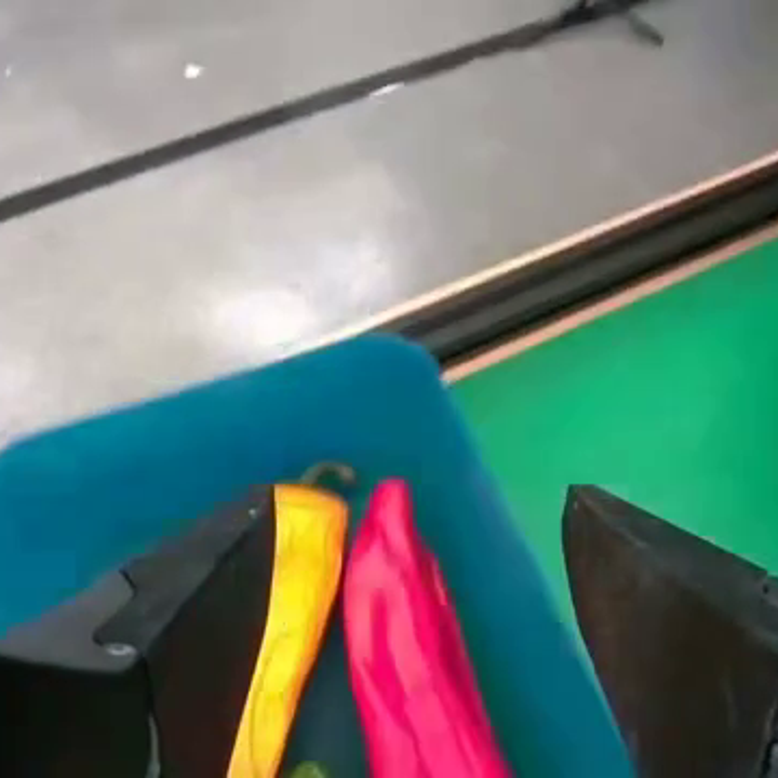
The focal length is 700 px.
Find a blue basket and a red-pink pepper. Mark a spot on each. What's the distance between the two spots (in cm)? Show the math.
Blue basket: pixel (94, 487), depth ≈ 22.0 cm
Red-pink pepper: pixel (405, 627), depth ≈ 18.4 cm
Difference in the image plane ≈ 10.1 cm
Depth difference = 22.0 - 18.4 = 3.6 cm
Straight-line distance = sqrt(difference in the image plane^2 + depth difference^2) = sqrt(10.1^2 + 3.6^2) = 10.7 cm
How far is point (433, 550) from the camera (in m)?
0.20
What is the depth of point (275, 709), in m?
0.19
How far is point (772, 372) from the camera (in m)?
0.28
